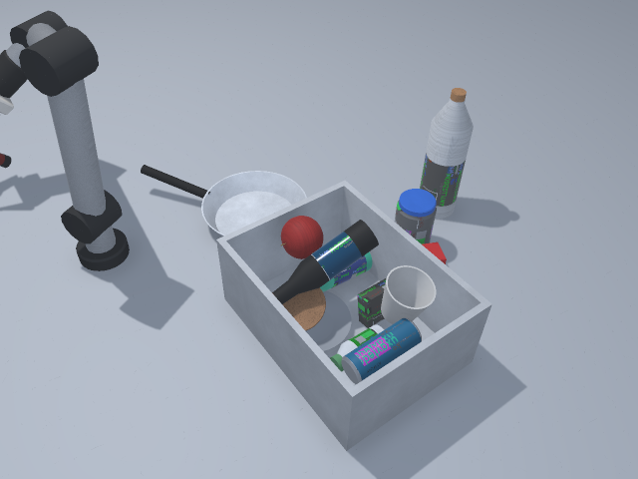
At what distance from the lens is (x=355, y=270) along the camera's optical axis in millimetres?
1222

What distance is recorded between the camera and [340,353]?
40.26 inches

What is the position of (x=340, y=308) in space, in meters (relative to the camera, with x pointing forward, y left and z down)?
(1.196, -0.042, 0.137)

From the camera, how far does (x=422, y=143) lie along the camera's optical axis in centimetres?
162.6

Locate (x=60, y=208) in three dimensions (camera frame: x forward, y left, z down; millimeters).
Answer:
(1416, 605, -73)

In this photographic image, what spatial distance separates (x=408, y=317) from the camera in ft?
3.371

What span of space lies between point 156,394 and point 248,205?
0.519 metres

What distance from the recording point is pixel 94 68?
991 millimetres

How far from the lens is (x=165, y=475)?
970mm

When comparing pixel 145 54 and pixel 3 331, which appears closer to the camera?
pixel 3 331

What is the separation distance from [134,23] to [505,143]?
1.325m

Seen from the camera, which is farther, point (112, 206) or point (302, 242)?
point (112, 206)

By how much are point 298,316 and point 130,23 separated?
1.448m

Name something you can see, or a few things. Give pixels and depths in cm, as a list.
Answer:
- jar (417, 214): 123.9 cm
- cup (407, 292): 108.5 cm
- can (381, 350): 97.5 cm
- bottle (328, 260): 110.6 cm

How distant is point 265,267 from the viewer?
1.231m

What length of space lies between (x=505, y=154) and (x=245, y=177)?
27.12 inches

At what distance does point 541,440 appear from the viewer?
3.364 feet

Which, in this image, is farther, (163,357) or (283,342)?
(163,357)
